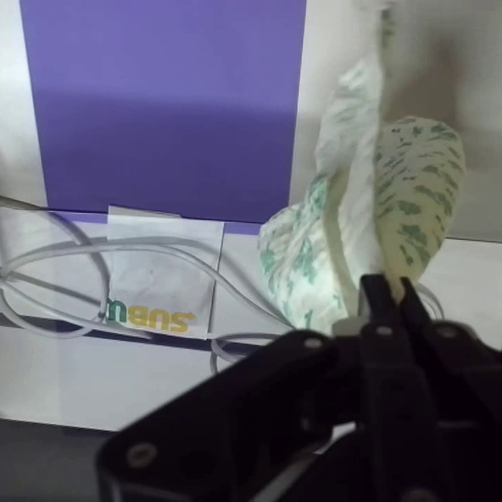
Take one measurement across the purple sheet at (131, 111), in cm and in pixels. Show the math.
Real span ≈ 25.7 cm
Edge pixels: (35, 111), (295, 111)
Apparent span = 295 - 35 = 260 px
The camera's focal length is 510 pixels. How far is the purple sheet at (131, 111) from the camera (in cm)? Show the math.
Depth = focal length * real span / apparent span = 510 * 25.7 / 260 = 50.4 cm
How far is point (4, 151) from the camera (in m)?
0.524
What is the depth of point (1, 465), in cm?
65.2
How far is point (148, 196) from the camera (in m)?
0.545
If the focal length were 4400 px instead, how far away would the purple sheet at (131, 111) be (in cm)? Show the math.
Depth = focal length * real span / apparent span = 4400 * 25.7 / 260 = 434.9 cm
